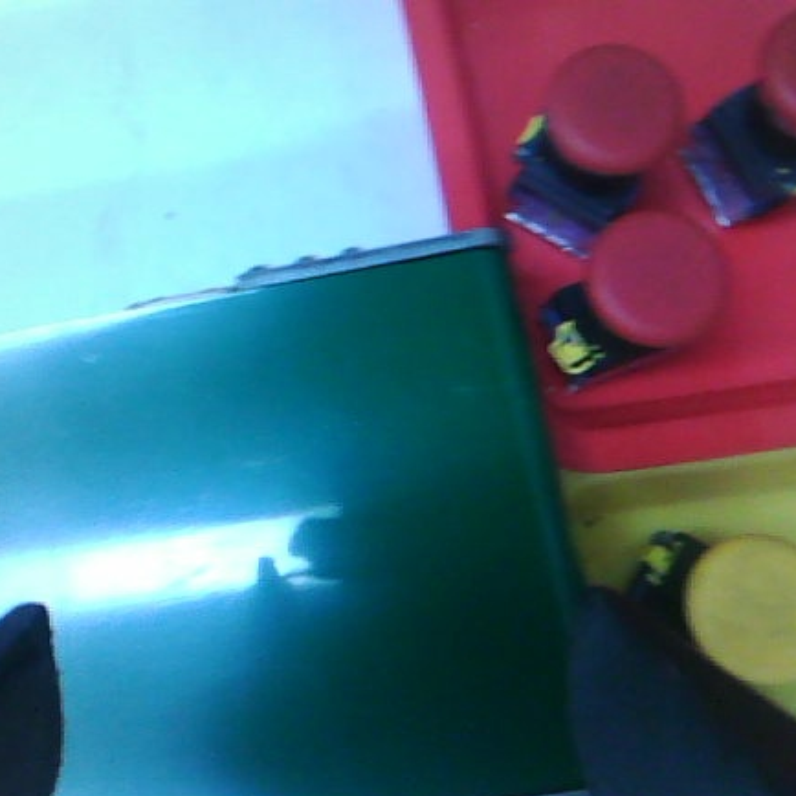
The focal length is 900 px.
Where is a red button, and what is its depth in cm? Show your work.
Location: (613, 105)
Edge pixels: (548, 114), (681, 104)
Span in the image = √((681 − 548)² + (114 − 104)²) = 133 px
True span ≈ 3.6 cm
Distance = focal length × true span ÷ span in the image = 900 × 3.6 ÷ 133 = 24.4 cm
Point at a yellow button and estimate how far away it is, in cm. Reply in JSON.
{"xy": [760, 604], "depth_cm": 23.1}
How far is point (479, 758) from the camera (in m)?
0.237
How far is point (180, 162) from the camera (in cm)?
34.0
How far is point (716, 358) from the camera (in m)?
0.313
